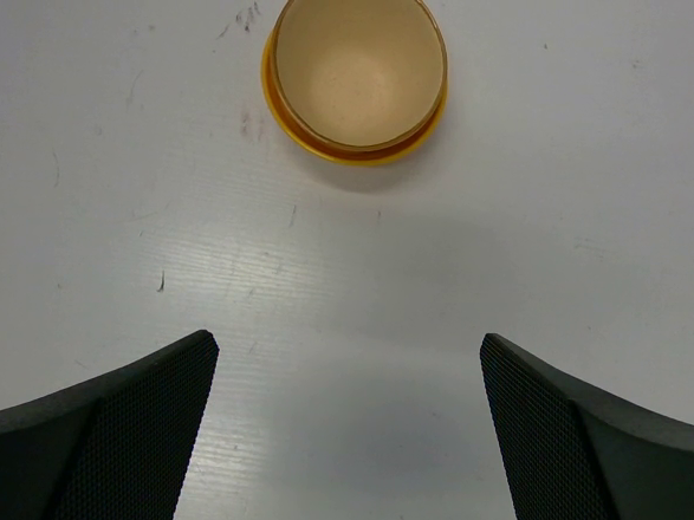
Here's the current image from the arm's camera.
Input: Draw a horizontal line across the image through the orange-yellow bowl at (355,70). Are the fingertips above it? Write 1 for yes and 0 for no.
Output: 0.
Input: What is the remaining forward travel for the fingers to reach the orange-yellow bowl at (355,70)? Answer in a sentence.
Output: Along the gripper's pointing direction, the orange-yellow bowl at (355,70) lies ahead of the fingertips by 25.5cm.
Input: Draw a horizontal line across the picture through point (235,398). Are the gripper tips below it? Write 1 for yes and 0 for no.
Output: 0.
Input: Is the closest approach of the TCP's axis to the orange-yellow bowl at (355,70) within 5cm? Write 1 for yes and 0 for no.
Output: 1
